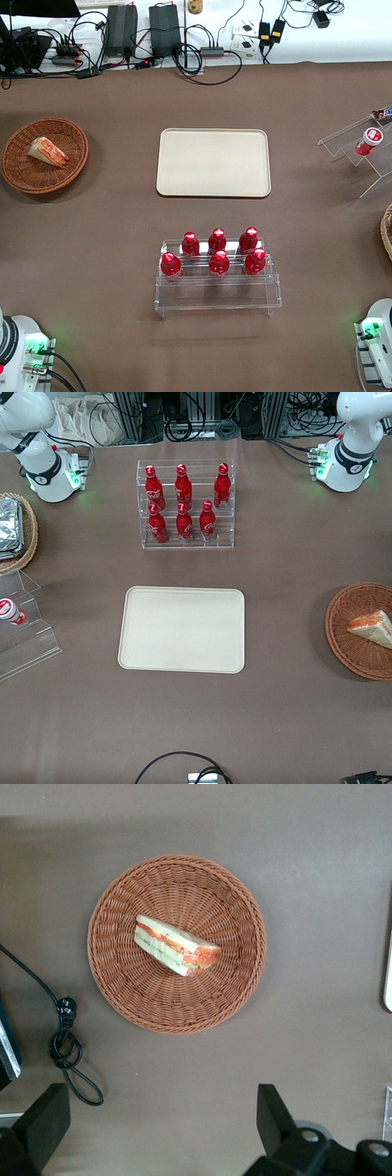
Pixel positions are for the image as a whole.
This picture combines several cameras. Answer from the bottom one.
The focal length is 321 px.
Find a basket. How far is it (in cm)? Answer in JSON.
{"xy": [178, 1000], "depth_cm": 58.5}
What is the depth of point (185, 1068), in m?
0.628
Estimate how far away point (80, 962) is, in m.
0.587
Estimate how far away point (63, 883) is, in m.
0.559
